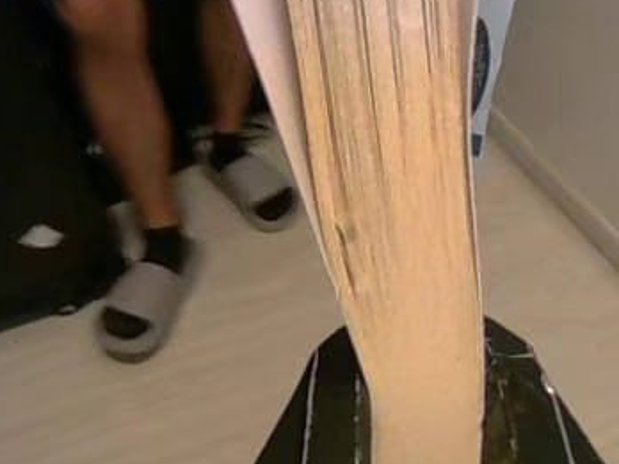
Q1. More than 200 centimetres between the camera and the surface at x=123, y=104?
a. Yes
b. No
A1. b. No

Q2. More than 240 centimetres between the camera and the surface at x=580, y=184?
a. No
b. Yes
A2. a. No

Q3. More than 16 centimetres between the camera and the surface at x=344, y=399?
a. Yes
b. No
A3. b. No

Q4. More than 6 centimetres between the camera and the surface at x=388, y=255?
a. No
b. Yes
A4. b. Yes

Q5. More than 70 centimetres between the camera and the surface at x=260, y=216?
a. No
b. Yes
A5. b. Yes

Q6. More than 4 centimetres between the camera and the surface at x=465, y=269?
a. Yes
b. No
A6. a. Yes

